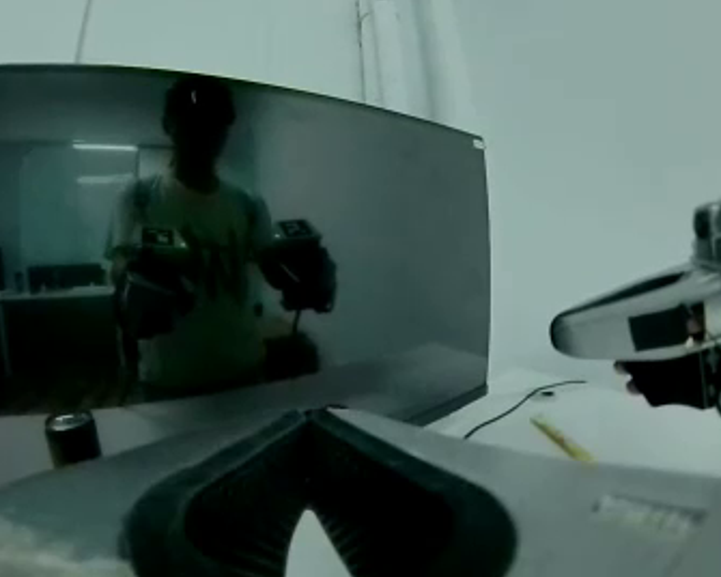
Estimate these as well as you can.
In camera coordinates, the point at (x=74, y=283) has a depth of 0.165 m.
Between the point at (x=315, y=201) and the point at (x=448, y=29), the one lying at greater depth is the point at (x=448, y=29).
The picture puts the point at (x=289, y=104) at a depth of 0.245 m.
